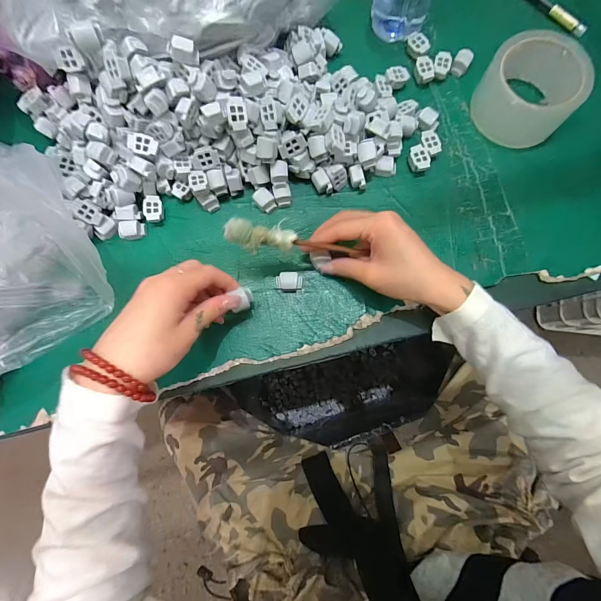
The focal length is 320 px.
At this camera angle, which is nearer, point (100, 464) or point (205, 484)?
point (100, 464)

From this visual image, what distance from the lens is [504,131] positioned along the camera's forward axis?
1.161ft

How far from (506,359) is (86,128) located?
43.6 cm

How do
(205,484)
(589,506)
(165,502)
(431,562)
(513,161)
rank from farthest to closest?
1. (165,502)
2. (205,484)
3. (513,161)
4. (431,562)
5. (589,506)

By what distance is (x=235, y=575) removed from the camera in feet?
1.400

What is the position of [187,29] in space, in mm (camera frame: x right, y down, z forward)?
(-99, -238, 299)

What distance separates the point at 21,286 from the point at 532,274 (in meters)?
0.476

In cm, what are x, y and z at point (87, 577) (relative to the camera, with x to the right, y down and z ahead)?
(-15.1, 19.6, 22.2)

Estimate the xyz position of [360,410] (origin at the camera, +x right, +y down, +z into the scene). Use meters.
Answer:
(0.188, 0.341, 0.990)

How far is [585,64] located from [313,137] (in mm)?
268

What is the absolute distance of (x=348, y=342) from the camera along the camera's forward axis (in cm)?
32.8

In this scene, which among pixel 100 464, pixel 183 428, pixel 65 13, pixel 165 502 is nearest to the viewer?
pixel 100 464

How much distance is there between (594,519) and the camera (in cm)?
23.9

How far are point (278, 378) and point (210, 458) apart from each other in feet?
1.846

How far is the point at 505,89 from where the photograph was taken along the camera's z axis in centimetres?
33.5

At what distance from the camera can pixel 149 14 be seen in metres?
0.298

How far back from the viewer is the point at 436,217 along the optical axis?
35.0 centimetres

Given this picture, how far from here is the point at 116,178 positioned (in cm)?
32.3

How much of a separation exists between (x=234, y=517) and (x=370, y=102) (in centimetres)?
54.5

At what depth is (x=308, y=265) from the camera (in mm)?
340

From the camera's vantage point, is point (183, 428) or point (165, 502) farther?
point (165, 502)

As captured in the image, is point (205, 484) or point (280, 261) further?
point (205, 484)

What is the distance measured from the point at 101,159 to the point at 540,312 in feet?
4.256
